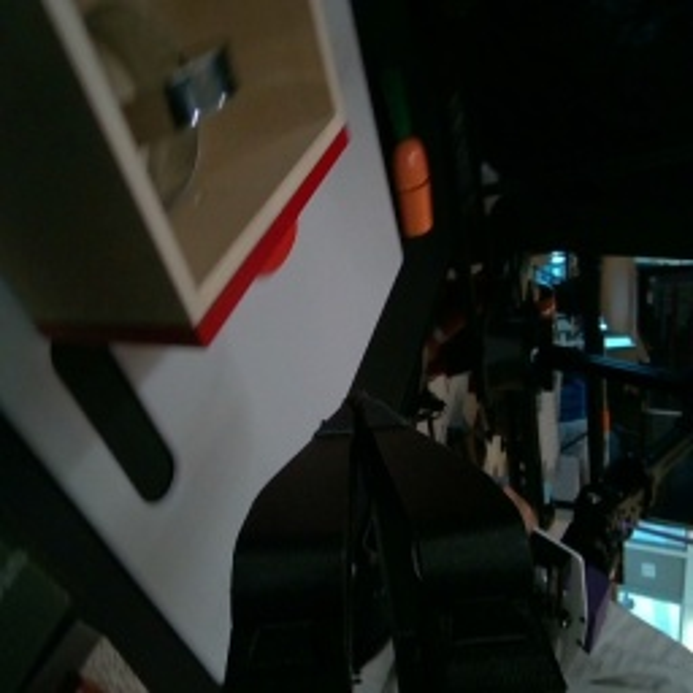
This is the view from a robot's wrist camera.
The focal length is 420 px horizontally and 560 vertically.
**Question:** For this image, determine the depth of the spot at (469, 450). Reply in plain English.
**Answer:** From where the picture was taken, the spot at (469, 450) is about 3.089 meters away.

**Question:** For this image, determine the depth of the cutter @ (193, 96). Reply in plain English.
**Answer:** From where the picture was taken, the cutter @ (193, 96) is about 0.134 meters away.

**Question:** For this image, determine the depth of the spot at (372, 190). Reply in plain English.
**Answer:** From where the picture was taken, the spot at (372, 190) is about 0.410 meters away.

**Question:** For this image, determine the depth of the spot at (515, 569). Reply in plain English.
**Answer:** From where the picture was taken, the spot at (515, 569) is about 0.072 meters away.

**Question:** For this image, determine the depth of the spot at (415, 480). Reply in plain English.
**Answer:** From where the picture was taken, the spot at (415, 480) is about 0.088 meters away.

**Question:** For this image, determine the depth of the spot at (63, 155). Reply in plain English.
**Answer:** From where the picture was taken, the spot at (63, 155) is about 0.102 meters away.

